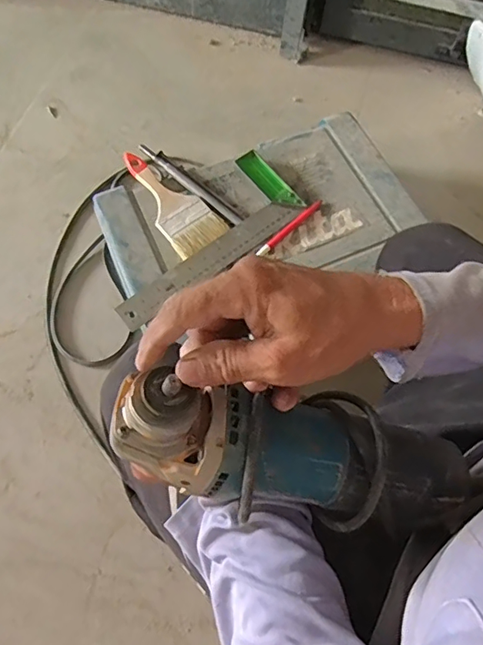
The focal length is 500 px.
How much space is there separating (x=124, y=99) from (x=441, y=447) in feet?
2.790

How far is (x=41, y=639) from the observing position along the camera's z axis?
1.957 feet

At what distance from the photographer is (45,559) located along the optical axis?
2.070ft

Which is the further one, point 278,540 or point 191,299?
point 278,540

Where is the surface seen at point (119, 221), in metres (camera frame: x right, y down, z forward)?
(-0.170, -0.141, 0.697)

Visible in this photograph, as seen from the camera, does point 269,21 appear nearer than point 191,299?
No

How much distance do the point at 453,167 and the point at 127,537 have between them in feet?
2.652

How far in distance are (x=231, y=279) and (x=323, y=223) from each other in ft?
1.586

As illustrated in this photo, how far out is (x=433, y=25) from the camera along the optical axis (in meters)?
0.913

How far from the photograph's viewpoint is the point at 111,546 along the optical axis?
64.4 centimetres

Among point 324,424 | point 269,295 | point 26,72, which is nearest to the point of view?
point 269,295

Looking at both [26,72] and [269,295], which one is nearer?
[269,295]

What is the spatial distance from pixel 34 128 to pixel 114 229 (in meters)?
0.361

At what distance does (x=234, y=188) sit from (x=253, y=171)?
0.037 m

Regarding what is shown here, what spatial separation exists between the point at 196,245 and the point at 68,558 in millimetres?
435

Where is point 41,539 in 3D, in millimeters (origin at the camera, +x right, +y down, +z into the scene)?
(-256, 277, 641)

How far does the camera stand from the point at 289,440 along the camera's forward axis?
30.9cm

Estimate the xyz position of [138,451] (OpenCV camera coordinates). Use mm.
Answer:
(-59, 73, 284)

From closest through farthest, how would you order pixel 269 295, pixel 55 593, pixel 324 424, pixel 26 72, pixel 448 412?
1. pixel 269 295
2. pixel 324 424
3. pixel 448 412
4. pixel 55 593
5. pixel 26 72

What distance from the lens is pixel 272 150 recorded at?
762mm

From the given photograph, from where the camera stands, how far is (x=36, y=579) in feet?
2.037

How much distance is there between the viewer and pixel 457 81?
0.973 m

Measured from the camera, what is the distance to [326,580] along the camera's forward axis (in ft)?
1.121
